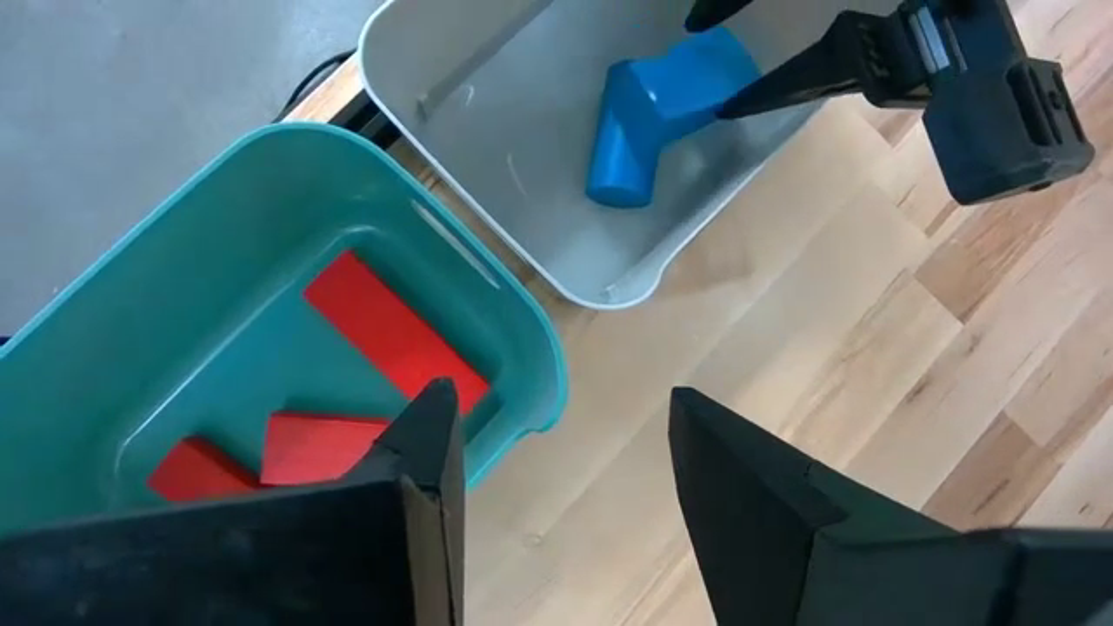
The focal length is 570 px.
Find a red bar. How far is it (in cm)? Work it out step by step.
Pixel: (357, 303)
Opposite edges: (374, 362), (418, 318)
Apparent span = √((418 − 374)² + (362 − 318)²) = 62 px
True span ≈ 2.8 cm
Distance from the camera = focal length × true span ÷ apparent span = 570 × 2.8 ÷ 62 = 25.7 cm
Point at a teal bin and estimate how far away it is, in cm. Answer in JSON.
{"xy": [183, 345], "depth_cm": 24.8}
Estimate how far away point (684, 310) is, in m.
0.279
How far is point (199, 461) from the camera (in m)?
0.239
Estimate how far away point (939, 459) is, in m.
0.284
